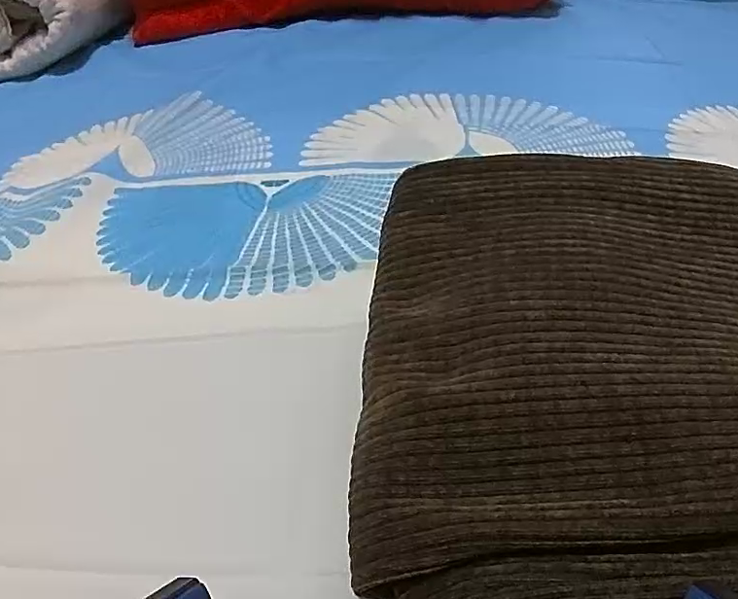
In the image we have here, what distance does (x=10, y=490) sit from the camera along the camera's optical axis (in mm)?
335

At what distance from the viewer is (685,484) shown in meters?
0.24

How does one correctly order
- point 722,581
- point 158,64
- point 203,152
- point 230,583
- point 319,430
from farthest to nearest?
point 158,64 → point 203,152 → point 319,430 → point 230,583 → point 722,581

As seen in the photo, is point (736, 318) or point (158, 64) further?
point (158, 64)

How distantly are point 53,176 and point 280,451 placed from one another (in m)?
0.42

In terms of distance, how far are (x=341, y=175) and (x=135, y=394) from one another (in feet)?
0.84

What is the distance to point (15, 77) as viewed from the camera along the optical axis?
0.89m

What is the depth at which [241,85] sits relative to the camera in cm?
74.2

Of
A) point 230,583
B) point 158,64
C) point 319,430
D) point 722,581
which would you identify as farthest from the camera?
point 158,64

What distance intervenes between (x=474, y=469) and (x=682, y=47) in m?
0.74

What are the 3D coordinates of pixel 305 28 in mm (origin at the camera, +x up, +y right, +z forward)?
(347, -86, 883)

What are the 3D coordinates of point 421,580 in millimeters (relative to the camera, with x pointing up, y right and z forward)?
(-101, 18, 248)

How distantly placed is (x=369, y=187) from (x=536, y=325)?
267 millimetres

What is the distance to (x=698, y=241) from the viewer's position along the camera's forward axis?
13.98 inches

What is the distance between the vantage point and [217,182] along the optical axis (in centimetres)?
57.2

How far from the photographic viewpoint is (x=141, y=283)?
0.47 meters

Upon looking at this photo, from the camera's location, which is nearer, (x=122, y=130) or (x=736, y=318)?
(x=736, y=318)

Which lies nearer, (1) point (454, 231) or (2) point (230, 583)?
(2) point (230, 583)

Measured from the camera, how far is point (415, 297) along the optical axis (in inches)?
13.68

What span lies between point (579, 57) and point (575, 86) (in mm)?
94

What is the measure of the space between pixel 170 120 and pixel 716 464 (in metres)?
0.60

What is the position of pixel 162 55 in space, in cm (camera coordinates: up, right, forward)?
(31.2, -26.3, 86.0)

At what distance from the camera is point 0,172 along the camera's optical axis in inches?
25.50
